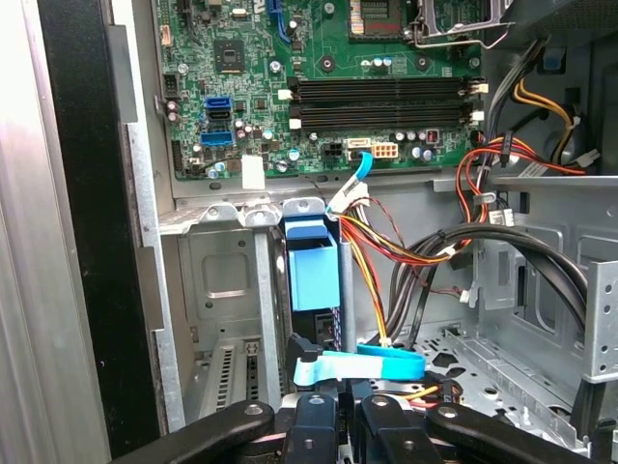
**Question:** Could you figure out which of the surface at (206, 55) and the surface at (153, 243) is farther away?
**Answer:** surface at (206, 55)

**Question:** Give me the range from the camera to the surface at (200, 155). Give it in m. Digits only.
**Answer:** 0.286

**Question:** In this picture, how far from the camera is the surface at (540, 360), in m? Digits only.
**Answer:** 0.272

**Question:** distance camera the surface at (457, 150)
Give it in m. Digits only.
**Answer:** 0.316

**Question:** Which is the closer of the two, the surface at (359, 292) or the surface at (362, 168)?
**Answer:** surface at (362, 168)

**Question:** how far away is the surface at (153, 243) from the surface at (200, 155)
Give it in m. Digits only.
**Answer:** 0.158

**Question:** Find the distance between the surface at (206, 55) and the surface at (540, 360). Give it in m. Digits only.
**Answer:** 0.328

